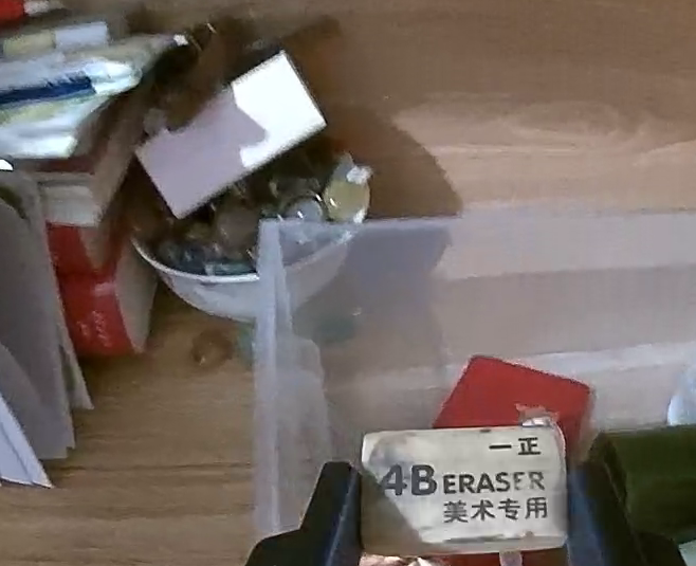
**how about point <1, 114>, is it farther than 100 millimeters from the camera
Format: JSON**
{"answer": true}

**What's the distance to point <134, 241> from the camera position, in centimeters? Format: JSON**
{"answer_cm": 26.8}

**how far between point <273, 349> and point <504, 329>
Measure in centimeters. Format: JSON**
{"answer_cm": 12.2}

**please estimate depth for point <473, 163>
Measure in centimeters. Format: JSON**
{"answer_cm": 34.8}

